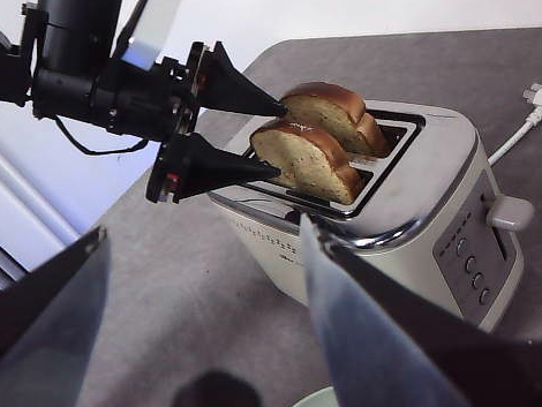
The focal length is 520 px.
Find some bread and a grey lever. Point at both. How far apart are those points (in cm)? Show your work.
Bread: at (310, 158), depth ~ 43.9 cm
Grey lever: at (511, 212), depth ~ 39.2 cm
Gap across the image ~ 14.6 cm
Depth gap = 43.9 - 39.2 = 4.7 cm
Straight-line distance = sqrt(gap across the image**2 + depth gap**2) = sqrt(14.6**2 + 4.7**2) = 15.3 cm
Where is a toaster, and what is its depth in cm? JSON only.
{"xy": [431, 220], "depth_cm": 36.9}
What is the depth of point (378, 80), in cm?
84.9
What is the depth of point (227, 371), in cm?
57.4
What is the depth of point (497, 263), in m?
0.43
